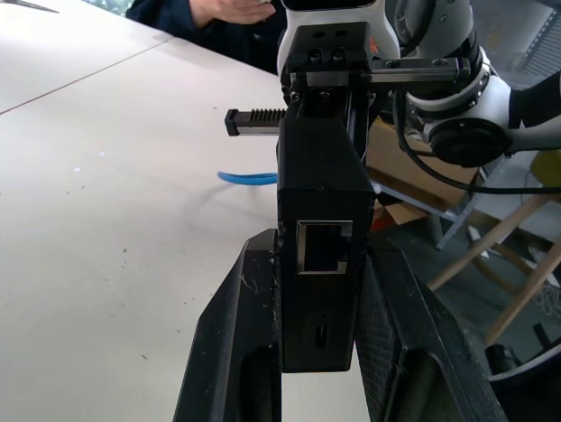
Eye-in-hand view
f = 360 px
pixel of the small black box ... [323, 229]
measured depth of point [225, 37] ... 0.762 m
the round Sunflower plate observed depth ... not in this picture
more distant: point [430, 8] or point [219, 233] ... point [219, 233]
